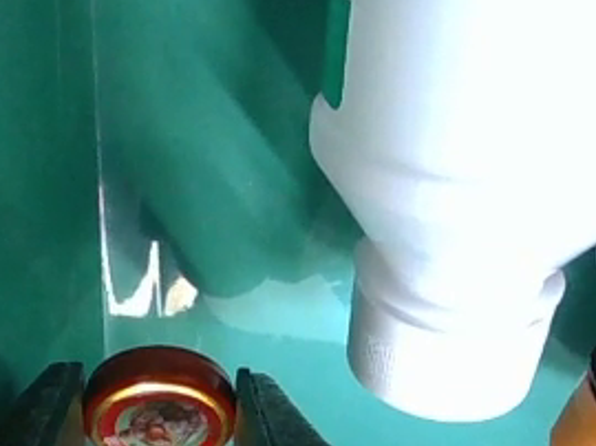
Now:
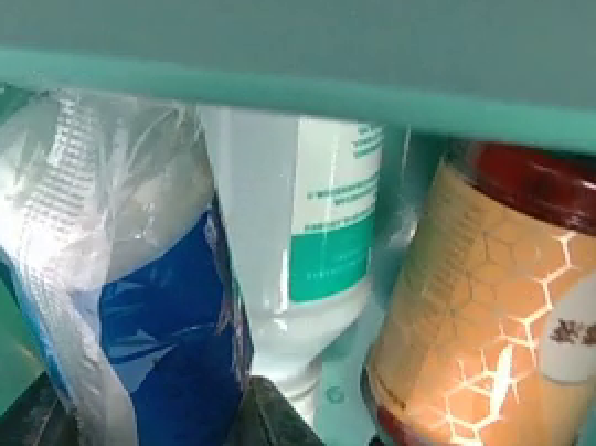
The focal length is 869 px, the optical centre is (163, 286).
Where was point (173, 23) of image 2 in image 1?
out of view
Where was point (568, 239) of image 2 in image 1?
out of view
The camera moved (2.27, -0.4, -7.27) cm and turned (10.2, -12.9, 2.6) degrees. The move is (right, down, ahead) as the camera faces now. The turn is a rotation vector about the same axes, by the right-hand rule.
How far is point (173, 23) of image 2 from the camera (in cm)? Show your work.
Same point in image 1: out of view, so can't triangulate
Depth ≈ 9.5 cm
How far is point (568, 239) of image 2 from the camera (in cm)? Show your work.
Same point in image 1: out of view, so can't triangulate
Depth ≈ 14.1 cm
